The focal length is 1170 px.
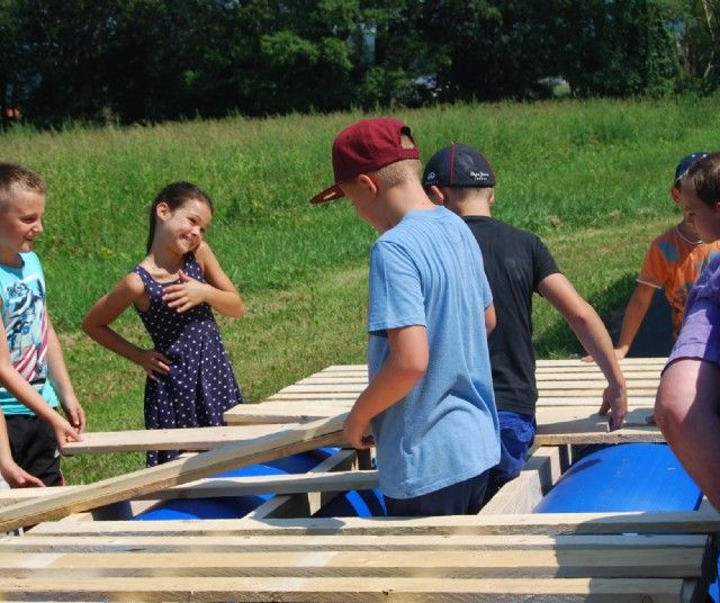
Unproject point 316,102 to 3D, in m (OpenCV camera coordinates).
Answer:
(-1.82, -8.34, 48.97)

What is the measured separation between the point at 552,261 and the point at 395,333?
122cm

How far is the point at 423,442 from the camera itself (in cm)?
301

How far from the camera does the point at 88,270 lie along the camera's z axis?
12.8 meters

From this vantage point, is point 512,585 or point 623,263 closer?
point 512,585

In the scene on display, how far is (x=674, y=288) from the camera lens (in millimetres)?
5215

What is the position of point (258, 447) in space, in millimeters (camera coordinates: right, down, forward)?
(-328, 469, 3758)

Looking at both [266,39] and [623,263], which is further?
[266,39]

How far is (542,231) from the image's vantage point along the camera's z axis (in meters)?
15.0

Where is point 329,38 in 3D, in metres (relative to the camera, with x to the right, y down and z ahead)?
(-1.28, -10.86, 48.22)

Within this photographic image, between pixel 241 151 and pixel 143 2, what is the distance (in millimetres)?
31962

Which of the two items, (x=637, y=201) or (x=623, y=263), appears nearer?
(x=623, y=263)

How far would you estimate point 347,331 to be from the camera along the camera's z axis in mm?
9805

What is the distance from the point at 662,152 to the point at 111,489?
1961 centimetres

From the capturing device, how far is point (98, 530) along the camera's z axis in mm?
3352

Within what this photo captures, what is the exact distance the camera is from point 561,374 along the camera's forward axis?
5.38 m

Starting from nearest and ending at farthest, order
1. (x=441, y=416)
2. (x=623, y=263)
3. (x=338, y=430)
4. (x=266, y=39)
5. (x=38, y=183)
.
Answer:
(x=441, y=416)
(x=338, y=430)
(x=38, y=183)
(x=623, y=263)
(x=266, y=39)

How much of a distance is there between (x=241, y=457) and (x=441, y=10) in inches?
2033

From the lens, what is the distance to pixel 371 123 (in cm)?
309

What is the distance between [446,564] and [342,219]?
42.6 ft

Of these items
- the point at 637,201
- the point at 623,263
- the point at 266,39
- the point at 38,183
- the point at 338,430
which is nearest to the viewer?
the point at 338,430

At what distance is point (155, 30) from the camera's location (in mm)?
49562

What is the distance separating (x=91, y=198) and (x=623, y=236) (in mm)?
7052
